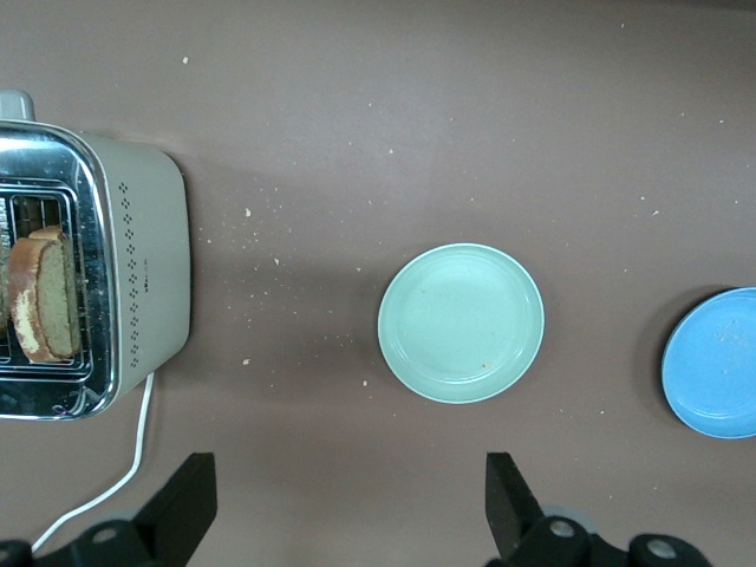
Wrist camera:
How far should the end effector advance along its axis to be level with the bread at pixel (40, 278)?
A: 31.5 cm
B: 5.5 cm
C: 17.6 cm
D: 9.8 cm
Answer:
C
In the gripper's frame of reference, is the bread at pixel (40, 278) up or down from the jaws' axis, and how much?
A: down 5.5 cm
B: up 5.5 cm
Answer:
B
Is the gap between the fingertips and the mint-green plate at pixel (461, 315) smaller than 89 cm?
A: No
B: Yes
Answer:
B
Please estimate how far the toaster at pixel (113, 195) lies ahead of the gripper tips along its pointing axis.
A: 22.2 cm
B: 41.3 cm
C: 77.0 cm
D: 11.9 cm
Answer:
A
